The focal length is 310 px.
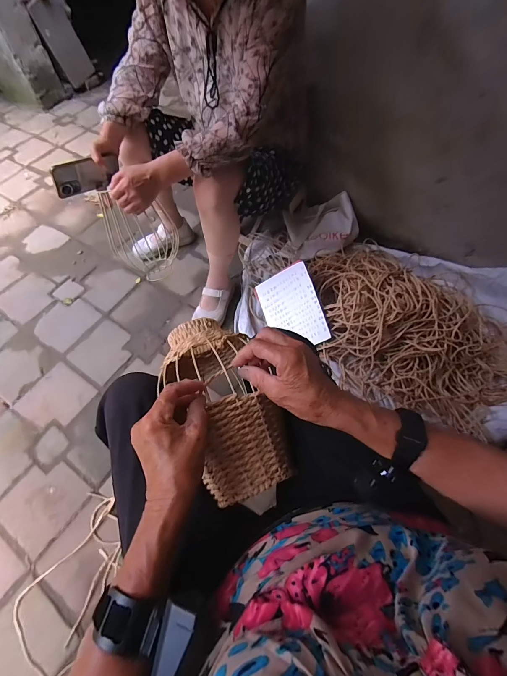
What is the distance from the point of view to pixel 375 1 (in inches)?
29.41

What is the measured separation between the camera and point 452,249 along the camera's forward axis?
3.728 feet

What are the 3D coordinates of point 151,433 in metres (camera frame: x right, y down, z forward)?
(-0.100, 0.093, 0.304)

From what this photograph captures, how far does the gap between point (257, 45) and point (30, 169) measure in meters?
1.55

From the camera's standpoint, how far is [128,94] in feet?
2.69

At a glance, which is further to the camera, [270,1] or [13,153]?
[13,153]

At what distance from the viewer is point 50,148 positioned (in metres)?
1.73

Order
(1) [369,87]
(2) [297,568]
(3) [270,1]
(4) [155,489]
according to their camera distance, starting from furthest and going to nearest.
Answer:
(1) [369,87]
(3) [270,1]
(4) [155,489]
(2) [297,568]

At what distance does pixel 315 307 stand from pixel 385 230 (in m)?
0.56

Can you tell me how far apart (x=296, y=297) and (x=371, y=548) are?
0.78m

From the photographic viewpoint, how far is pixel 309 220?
49.28 inches

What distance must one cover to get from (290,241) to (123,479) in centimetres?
103.1

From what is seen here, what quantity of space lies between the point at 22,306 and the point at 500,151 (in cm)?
162.8

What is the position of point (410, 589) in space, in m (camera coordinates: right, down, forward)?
(0.117, 0.187, 0.231)

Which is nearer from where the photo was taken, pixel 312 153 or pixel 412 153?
pixel 412 153

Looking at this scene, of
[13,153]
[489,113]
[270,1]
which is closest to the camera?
[270,1]

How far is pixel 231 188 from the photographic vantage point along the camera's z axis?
79.2 cm

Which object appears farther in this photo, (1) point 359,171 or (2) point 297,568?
(1) point 359,171

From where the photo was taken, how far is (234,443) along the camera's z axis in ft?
1.22

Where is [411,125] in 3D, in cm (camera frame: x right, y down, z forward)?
(47.1, -63.2, 92.0)

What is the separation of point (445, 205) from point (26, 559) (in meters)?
1.58

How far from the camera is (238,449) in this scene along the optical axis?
14.64 inches

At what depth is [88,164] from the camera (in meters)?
0.74
